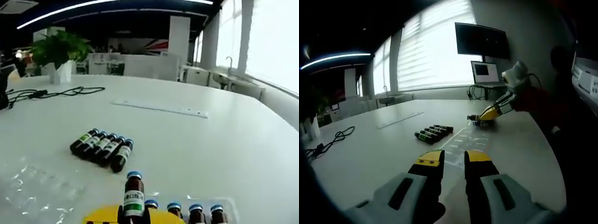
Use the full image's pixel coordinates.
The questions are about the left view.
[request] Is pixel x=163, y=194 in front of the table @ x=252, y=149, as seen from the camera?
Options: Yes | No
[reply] Yes
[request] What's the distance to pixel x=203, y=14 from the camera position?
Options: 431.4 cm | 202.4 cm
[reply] 431.4 cm
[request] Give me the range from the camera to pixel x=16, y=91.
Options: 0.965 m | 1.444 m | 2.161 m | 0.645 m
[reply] 0.645 m
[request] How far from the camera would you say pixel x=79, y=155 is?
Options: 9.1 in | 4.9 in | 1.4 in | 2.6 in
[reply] 9.1 in
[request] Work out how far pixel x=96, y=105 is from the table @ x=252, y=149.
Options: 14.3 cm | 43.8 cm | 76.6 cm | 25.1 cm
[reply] 43.8 cm
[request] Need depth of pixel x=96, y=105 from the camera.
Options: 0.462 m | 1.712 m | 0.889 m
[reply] 0.462 m
